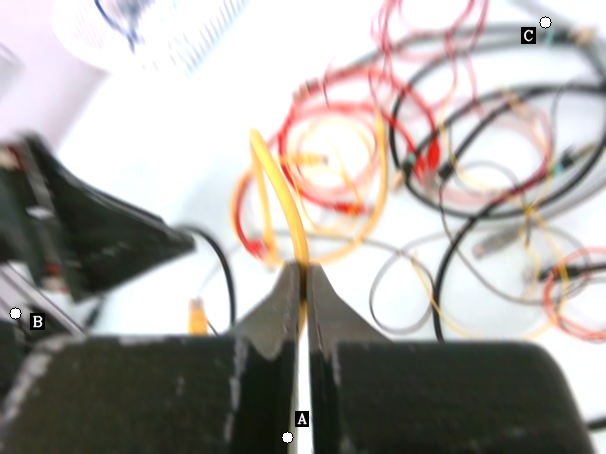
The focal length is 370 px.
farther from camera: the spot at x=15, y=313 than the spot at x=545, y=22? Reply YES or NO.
YES
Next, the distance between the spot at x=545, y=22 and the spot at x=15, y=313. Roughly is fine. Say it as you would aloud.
seventy-seven centimetres
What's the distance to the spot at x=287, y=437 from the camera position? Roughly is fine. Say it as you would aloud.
seven centimetres
